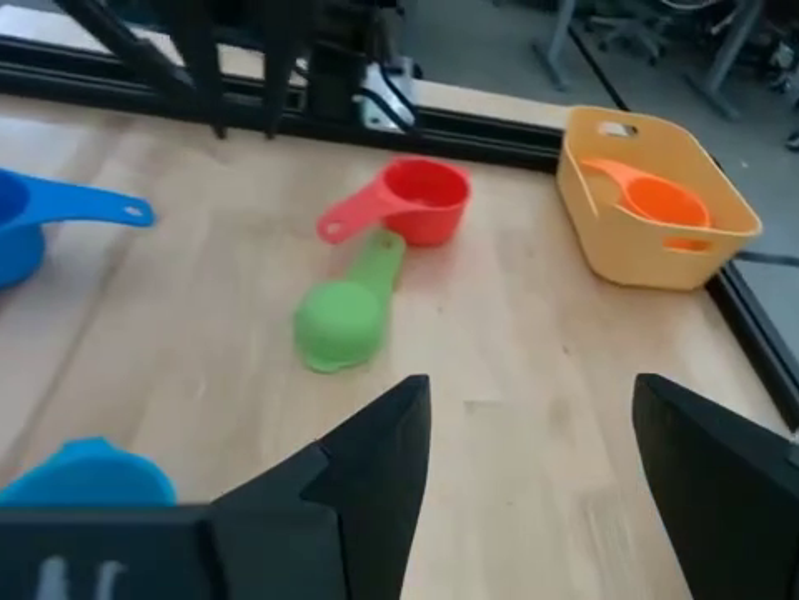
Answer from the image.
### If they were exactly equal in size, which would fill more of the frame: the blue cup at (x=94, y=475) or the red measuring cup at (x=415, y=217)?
the blue cup

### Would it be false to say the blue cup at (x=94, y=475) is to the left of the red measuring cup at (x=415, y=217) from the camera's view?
no

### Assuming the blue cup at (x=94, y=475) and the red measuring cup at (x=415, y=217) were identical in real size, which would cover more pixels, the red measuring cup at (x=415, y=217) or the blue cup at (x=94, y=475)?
the blue cup

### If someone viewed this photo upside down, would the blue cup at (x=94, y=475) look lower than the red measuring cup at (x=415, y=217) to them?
no

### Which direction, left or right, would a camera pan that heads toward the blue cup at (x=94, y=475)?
left

